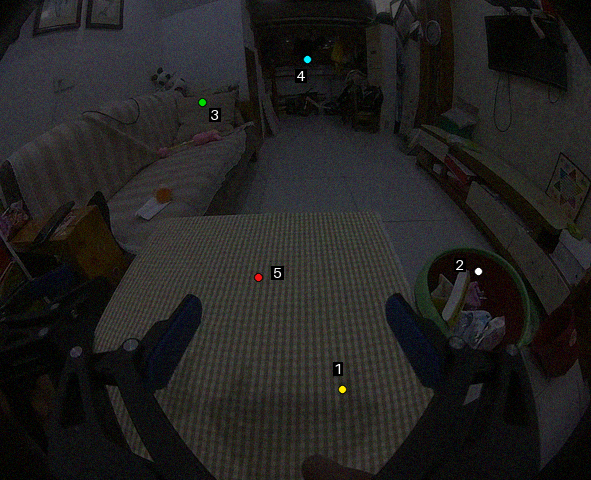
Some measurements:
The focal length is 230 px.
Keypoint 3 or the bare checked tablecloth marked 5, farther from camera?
Keypoint 3
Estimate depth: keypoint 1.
Approximately 21.8 cm
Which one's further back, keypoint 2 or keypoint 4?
Keypoint 4
